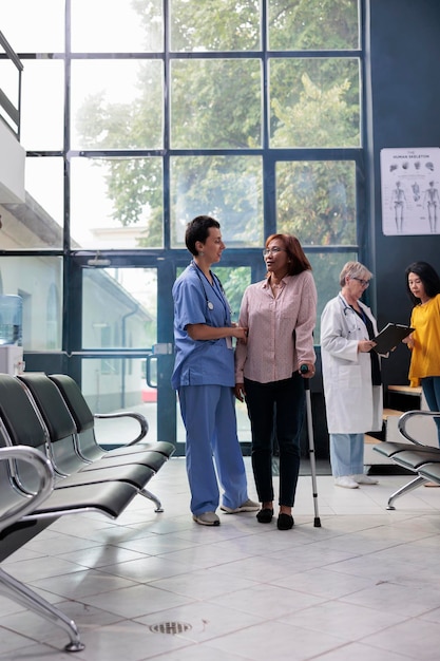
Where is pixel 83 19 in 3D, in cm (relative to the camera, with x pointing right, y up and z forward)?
(-120, 275, 714)

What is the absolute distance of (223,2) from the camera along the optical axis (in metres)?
7.11

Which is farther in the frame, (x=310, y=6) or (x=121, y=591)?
(x=310, y=6)

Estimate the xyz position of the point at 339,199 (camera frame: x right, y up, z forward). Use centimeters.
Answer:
(104, 114, 703)

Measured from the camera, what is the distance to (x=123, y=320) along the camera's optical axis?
22.9 feet

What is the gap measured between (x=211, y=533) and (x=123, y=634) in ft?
4.49

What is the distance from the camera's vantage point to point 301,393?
381 cm

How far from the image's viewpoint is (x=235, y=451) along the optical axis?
3.97m

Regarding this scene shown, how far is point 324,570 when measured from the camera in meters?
2.98

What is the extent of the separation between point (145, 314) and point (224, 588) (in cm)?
441

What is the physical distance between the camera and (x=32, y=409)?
3.19m

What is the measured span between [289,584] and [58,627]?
85 centimetres

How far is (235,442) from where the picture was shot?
3977mm

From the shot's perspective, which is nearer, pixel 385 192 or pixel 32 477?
pixel 32 477

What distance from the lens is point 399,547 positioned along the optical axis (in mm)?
3369

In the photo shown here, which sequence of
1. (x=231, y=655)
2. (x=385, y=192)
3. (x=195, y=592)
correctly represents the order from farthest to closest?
1. (x=385, y=192)
2. (x=195, y=592)
3. (x=231, y=655)

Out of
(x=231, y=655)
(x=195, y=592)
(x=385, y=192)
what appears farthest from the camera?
(x=385, y=192)

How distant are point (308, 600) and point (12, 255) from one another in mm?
5079

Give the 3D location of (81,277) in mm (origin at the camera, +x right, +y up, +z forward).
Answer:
(-1198, 462, 7000)

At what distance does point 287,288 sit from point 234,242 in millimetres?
3183

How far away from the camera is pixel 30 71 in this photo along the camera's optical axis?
711 cm

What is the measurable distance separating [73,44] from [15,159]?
1384 mm
